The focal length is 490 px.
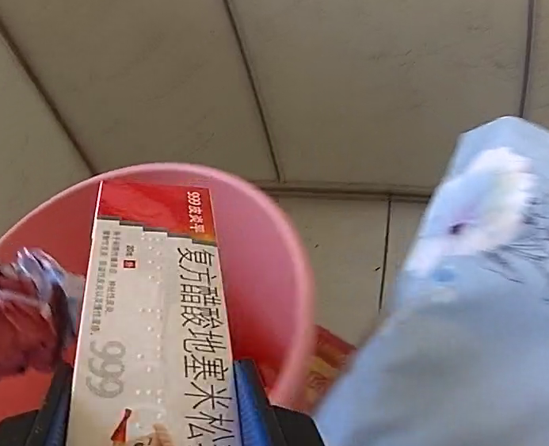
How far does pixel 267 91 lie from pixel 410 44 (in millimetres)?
225

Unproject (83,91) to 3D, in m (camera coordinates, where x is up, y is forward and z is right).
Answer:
(0.228, 0.761, -0.314)

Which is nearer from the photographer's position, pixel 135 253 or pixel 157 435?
pixel 157 435

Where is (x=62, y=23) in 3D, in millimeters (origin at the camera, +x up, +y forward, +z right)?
(312, 648, -305)

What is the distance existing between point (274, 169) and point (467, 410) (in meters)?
0.676

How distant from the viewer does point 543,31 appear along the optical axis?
1.711 ft

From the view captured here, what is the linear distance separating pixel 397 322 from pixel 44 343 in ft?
0.501

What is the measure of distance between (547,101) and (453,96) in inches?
5.64

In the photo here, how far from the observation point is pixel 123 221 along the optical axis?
0.479ft

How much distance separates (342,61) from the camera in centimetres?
63.7

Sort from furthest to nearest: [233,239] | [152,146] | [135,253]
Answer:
[152,146] > [233,239] > [135,253]

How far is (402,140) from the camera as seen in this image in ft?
2.381

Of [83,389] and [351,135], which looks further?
[351,135]

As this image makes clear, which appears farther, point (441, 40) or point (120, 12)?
point (120, 12)

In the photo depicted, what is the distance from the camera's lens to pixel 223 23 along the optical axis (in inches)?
24.46

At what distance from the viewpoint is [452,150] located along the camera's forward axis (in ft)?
2.351

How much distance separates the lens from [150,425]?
0.313 feet

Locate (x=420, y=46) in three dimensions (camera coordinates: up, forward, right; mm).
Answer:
(227, 592, 200)

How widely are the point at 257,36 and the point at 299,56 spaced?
0.064 meters

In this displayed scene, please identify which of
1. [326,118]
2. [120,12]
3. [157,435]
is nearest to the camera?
[157,435]

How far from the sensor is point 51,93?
0.771 m

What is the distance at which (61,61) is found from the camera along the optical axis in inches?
28.04
